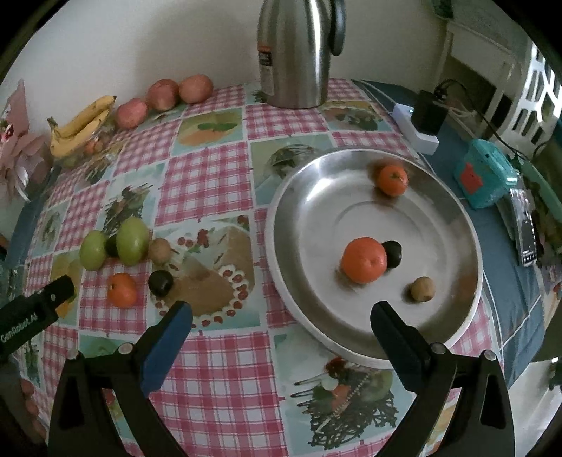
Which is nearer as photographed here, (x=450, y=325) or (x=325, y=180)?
(x=450, y=325)

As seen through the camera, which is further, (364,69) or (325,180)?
(364,69)

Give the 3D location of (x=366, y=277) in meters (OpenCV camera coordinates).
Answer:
(0.072, 0.030, 0.168)

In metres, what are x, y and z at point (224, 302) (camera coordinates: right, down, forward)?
(-0.050, 0.055, 0.188)

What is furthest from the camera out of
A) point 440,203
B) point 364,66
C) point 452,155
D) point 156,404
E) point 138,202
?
point 364,66

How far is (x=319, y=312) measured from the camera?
6.73 inches

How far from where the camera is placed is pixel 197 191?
0.25 meters

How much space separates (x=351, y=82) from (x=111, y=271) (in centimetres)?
60.1

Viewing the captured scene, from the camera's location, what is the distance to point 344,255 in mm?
181

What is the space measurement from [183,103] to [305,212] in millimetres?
408

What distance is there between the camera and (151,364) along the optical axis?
0.06 metres

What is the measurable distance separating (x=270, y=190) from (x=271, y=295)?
0.397 feet

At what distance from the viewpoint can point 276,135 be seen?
0.29 m

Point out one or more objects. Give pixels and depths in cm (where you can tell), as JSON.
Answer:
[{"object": "phone", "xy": [525, 229]}, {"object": "teal box", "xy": [483, 176]}, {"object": "dark fruit", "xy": [392, 254], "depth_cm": 18.1}, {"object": "steel plate", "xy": [316, 197], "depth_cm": 23.2}, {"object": "power strip", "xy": [425, 143], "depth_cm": 26.2}, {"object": "small brown fruit", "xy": [422, 289], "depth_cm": 16.5}]

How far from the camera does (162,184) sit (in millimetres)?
260

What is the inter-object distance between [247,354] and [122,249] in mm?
167

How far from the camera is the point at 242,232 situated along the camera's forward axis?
0.22 metres

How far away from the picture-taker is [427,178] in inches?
8.39
